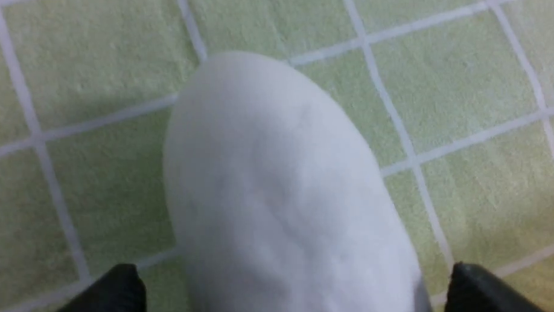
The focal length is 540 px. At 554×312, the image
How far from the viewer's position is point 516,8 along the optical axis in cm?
19.0

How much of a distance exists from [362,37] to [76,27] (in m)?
0.086

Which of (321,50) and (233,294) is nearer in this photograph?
(233,294)

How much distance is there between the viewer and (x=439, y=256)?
0.534ft

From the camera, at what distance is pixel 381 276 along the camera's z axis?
10.3 centimetres

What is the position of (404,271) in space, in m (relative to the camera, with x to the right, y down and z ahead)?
(0.025, 0.023, 0.108)

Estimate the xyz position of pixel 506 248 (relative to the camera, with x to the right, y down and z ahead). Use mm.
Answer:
(71, 29, 168)

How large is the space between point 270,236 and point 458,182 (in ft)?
0.293

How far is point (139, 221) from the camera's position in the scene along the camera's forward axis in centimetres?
14.9

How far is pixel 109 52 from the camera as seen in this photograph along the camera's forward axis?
15.8cm

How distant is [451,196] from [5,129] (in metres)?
0.129

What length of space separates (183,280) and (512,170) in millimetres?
109

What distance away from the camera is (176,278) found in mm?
148

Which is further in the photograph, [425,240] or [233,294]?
[425,240]

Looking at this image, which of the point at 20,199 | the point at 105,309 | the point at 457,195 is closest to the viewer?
the point at 105,309

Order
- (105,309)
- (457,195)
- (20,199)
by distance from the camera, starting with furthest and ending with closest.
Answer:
1. (457,195)
2. (20,199)
3. (105,309)

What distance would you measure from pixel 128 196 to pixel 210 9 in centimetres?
6.2

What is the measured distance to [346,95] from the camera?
16.9 cm

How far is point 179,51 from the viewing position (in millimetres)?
162

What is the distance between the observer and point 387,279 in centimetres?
10.4

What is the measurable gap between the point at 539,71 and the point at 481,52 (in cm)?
2.2

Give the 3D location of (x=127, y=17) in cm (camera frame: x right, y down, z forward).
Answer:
(-4.4, -4.0, 16.1)
